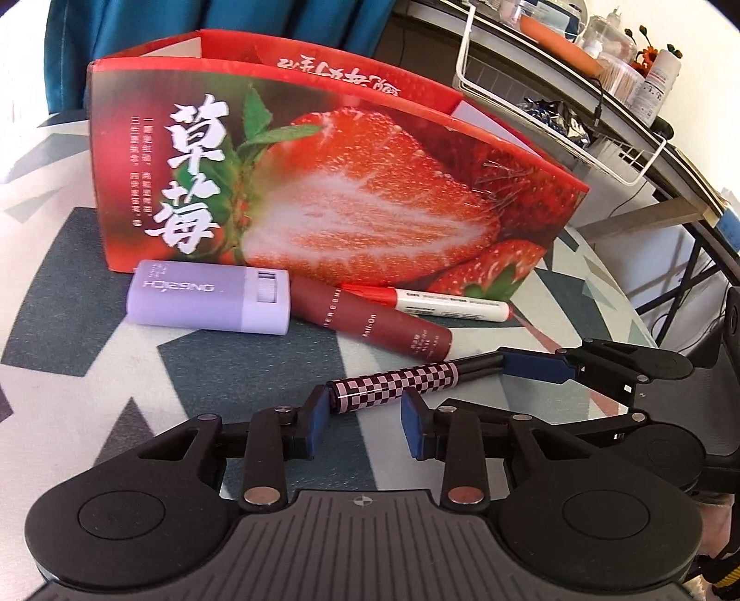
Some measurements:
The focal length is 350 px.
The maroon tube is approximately 1.0 inches in width.
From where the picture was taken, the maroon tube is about 7.6 inches away.
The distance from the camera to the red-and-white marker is 9.3 inches.
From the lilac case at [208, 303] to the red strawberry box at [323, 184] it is 3.3 inches.
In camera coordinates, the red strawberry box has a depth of 6.6 inches.
